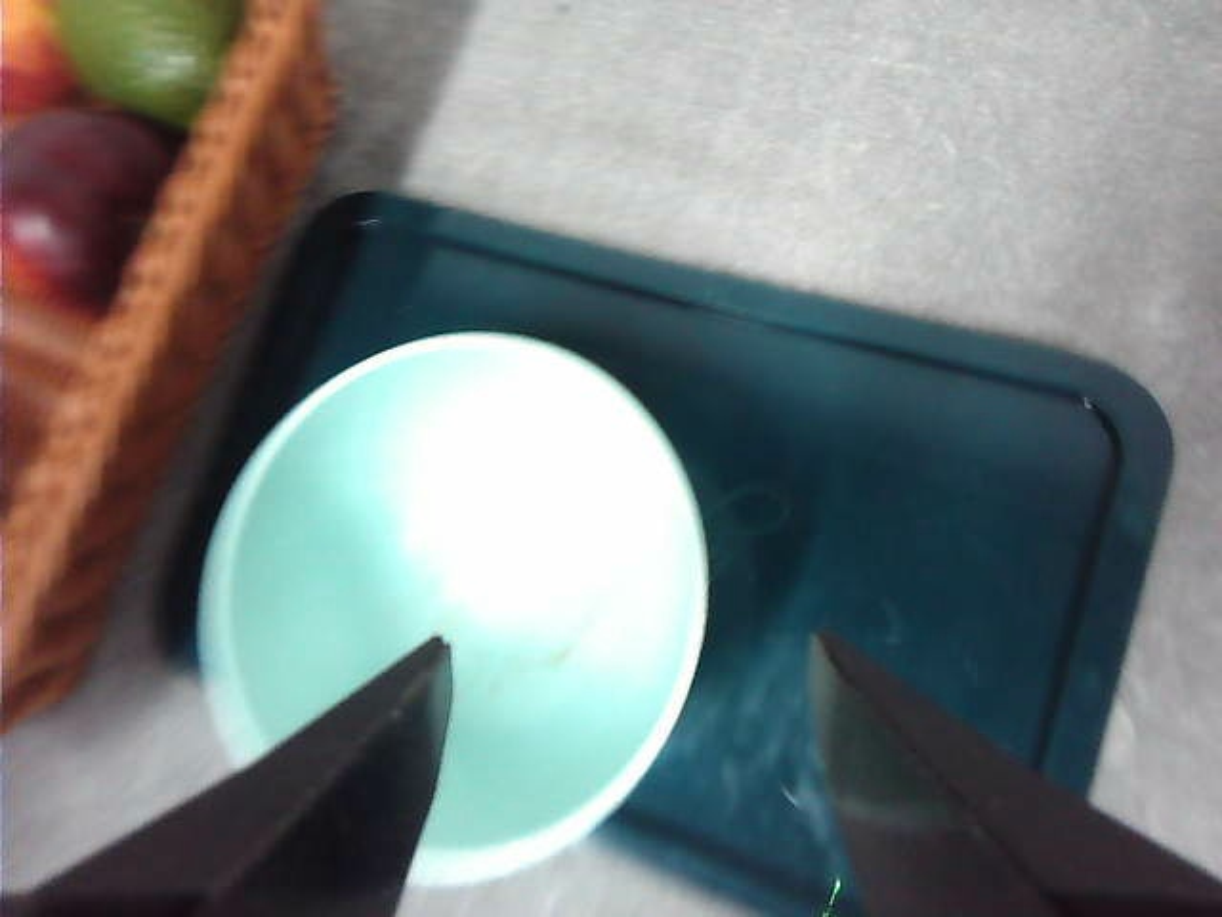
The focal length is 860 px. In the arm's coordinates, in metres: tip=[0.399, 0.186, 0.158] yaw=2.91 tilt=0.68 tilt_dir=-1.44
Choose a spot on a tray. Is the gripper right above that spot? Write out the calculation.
Tray: at (930, 491)
Where the gripper would land: (745, 673)
Error right in the picture: about 0.051 m
Error up in the picture: about 0.049 m
Picture right, in the arm's axes = (cos(yaw), sin(yaw)) = (cos(2.91), sin(2.91)) = (-0.973, 0.230)
Picture up, in the arm's axes = (-sin(yaw), cos(yaw)) = (-0.230, -0.973)
Move = error right * picture right + error up * picture up = 0.051 * (-0.973, 0.230) + 0.049 * (-0.230, -0.973) = (-0.061, -0.036) m
Target = tip + move = (0.399, 0.186) + (-0.061, -0.036) = (0.338, 0.150) m
Distance to move = sqrt((-0.061)^2 + (-0.036)^2) = 0.071 m
Lined up (within 0.02 m)? 0.071 >= 0.02, so no
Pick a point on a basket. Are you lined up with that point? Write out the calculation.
Basket: at (83, 491)
Where the gripper would land: (745, 673)
Error right in the picture: about -0.166 m
Error up in the picture: about 0.044 m
Picture right, in the arm's axes = (cos(yaw), sin(yaw)) = (cos(2.91), sin(2.91)) = (-0.973, 0.230)
Picture up, in the arm's axes = (-sin(yaw), cos(yaw)) = (-0.230, -0.973)
Move = error right * picture right + error up * picture up = -0.166 * (-0.973, 0.230) + 0.044 * (-0.230, -0.973) = (0.151, -0.081) m
Target = tip + move = (0.399, 0.186) + (0.151, -0.081) = (0.550, 0.105) m
Distance to move = sqrt(0.151^2 + (-0.081)^2) = 0.171 m
Lined up (within 0.02 m)? 0.171 >= 0.02, so no
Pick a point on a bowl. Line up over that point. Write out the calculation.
Bowl: at (472, 488)
Where the gripper would land: (745, 673)
Error right in the picture: about -0.078 m
Error up in the picture: about 0.052 m
Picture right, in the arm's axes = (cos(yaw), sin(yaw)) = (cos(2.91), sin(2.91)) = (-0.973, 0.230)
Picture up, in the arm's axes = (-sin(yaw), cos(yaw)) = (-0.230, -0.973)
Move = error right * picture right + error up * picture up = -0.078 * (-0.973, 0.230) + 0.052 * (-0.230, -0.973) = (0.064, -0.069) m
Target = tip + move = (0.399, 0.186) + (0.064, -0.069) = (0.463, 0.117) m
Distance to move = sqrt(0.064^2 + (-0.069)^2) = 0.094 m
Lined up before the move (within 0.02 m)? 0.094 >= 0.02, so no
